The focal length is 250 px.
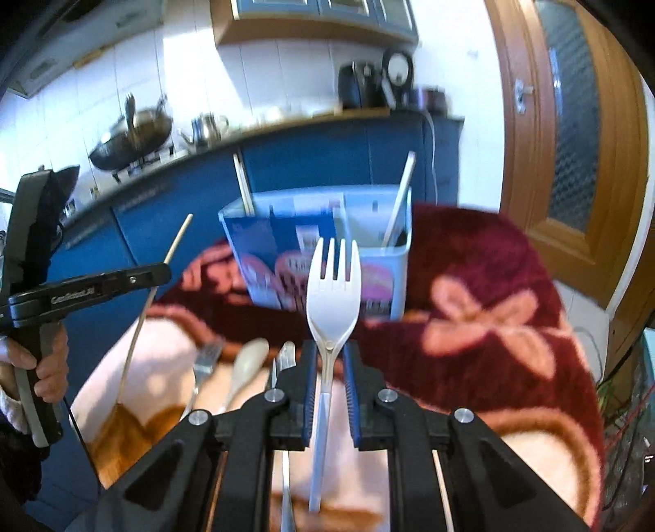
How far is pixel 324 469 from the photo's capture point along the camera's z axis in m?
0.137

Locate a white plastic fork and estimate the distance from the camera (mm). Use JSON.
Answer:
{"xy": [332, 295], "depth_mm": 132}

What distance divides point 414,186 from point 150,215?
3.476 feet

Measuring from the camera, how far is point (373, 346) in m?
0.219

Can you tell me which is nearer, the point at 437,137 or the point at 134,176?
the point at 134,176

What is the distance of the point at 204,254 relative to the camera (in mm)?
429

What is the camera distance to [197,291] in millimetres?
338

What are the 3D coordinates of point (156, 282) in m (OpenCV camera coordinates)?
(-0.145, -0.002, 0.177)

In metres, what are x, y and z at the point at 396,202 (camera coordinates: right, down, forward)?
(0.064, -0.076, 0.221)

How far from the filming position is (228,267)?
378 mm

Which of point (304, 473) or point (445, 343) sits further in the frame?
point (445, 343)

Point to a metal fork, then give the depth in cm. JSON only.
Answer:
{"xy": [206, 360], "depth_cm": 22.2}

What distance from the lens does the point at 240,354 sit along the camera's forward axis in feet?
0.733

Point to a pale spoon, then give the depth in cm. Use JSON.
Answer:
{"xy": [247, 362], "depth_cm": 21.6}

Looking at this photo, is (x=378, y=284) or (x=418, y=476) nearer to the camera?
(x=418, y=476)

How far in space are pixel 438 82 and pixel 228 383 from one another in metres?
1.675

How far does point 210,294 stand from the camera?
325 mm

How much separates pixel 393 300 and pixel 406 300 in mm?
52

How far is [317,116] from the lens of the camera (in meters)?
0.648

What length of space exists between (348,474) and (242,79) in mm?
1345
